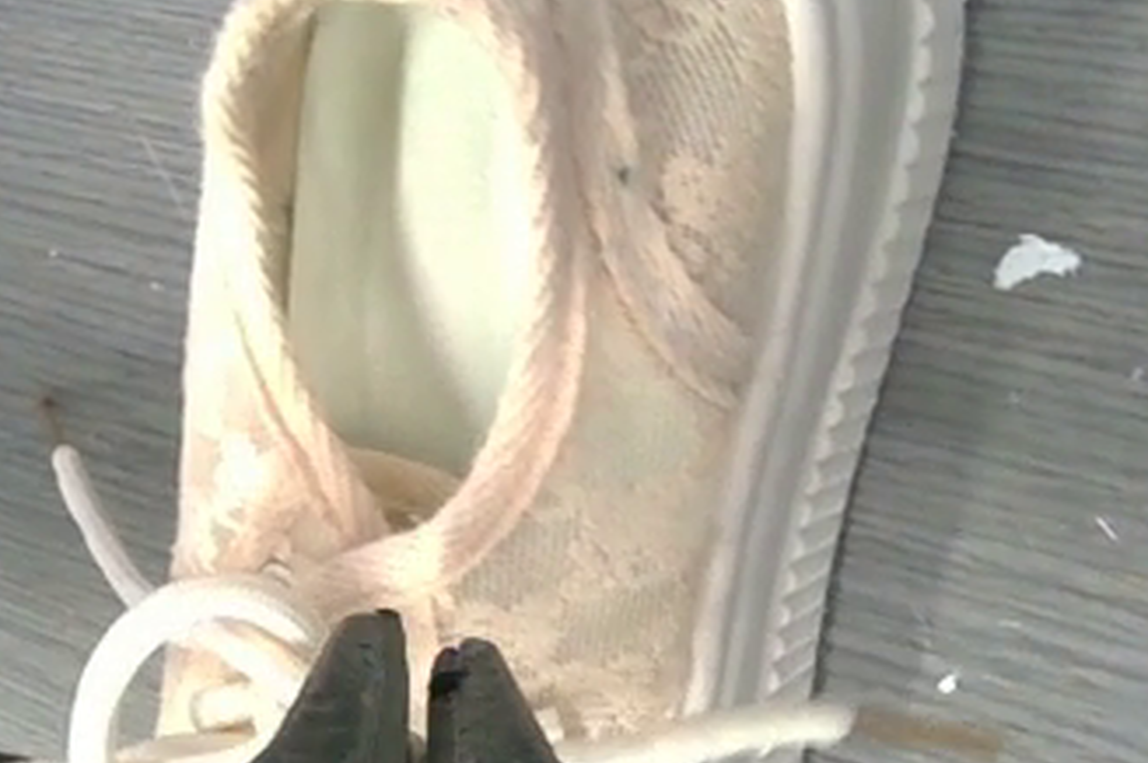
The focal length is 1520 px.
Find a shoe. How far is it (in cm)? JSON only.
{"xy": [579, 82], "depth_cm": 14.1}
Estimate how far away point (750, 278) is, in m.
0.162
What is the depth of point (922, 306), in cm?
20.7
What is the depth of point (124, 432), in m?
0.282
